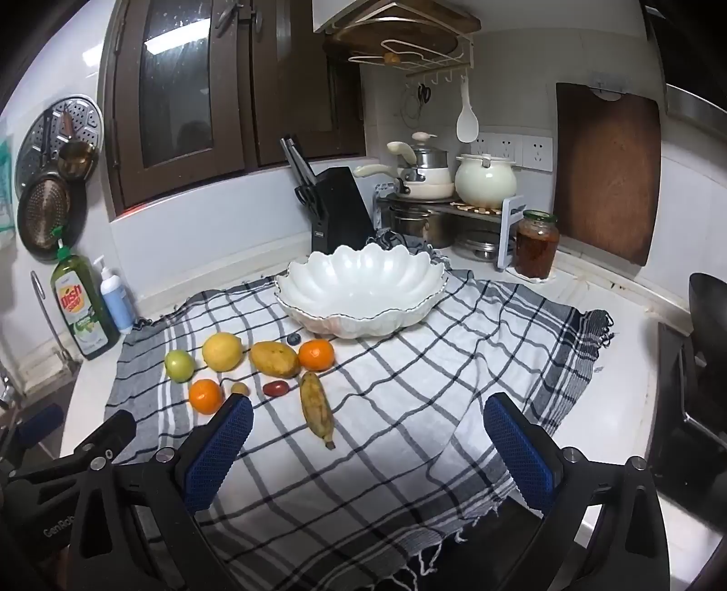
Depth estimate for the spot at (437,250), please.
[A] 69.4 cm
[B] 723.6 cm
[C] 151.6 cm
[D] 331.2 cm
[A] 69.4 cm

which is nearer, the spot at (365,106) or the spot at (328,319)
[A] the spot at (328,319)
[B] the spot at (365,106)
[A] the spot at (328,319)

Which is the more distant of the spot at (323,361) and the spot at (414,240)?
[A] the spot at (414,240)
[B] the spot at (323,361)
[A] the spot at (414,240)

